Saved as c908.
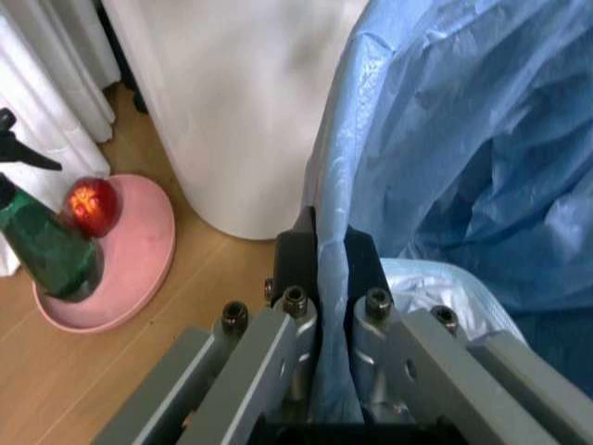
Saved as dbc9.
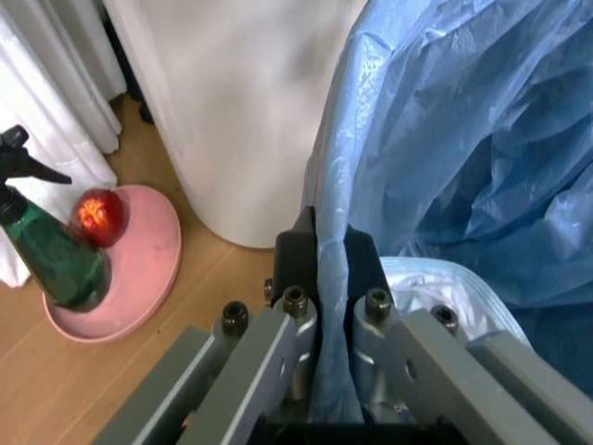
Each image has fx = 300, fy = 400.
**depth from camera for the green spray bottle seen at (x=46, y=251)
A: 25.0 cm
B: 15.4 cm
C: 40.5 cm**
C

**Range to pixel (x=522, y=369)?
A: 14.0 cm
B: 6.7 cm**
B

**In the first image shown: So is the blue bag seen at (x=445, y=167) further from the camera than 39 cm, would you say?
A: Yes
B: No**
B

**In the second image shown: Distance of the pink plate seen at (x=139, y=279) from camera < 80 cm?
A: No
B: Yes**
B

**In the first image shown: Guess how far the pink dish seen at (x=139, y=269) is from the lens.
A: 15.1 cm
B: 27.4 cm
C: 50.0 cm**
C

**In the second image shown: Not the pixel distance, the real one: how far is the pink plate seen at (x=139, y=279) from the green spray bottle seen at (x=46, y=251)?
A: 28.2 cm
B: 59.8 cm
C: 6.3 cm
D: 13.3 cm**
D

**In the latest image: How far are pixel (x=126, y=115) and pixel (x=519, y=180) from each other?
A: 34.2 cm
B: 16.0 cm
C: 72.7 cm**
C

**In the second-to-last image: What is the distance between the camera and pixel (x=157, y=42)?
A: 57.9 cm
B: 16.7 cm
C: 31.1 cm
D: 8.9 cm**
C

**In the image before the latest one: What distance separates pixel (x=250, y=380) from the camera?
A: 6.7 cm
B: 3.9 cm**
A

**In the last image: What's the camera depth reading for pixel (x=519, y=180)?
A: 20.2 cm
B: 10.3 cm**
A

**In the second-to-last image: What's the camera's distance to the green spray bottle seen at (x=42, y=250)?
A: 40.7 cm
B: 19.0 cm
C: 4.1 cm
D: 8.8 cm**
A

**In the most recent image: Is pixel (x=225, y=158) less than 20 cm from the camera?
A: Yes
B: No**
B

